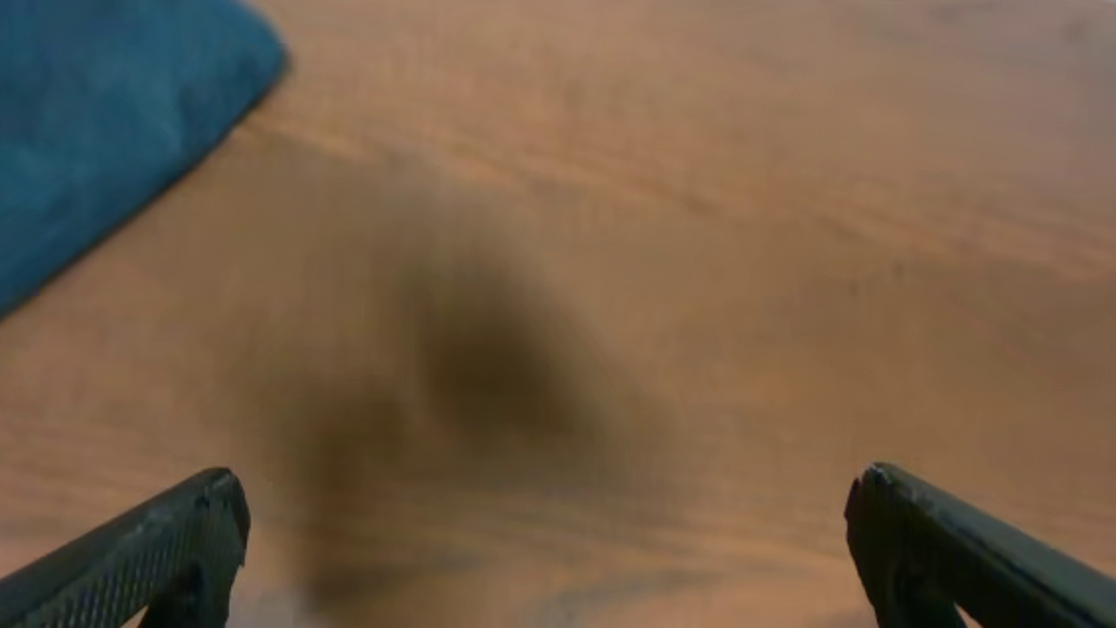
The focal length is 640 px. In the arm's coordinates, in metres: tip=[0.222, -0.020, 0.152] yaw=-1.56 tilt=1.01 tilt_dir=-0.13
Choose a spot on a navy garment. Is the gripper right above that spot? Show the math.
Navy garment: at (95, 62)
Spot straight below the gripper: (446, 591)
Error right in the image ≈ -0.173 m
Error up in the image ≈ 0.199 m
Image right, in the arm's axes = (cos(yaw), sin(yaw)) = (cos(-1.56), sin(-1.56)) = (0.011, -1.000)
Image up, in the arm's axes = (-sin(yaw), cos(yaw)) = (1.000, 0.011)
Move = error right · image right + error up · image up = -0.173 · (0.011, -1.000) + 0.199 · (1.000, 0.011) = (0.197, 0.175) m
Target = tip + move = (0.222, -0.020) + (0.197, 0.175) = (0.419, 0.155) m
Distance to move = √(0.197² + 0.175²) = 0.264 m
Lined up (within 0.02 m)? 0.264 ≥ 0.02, so no
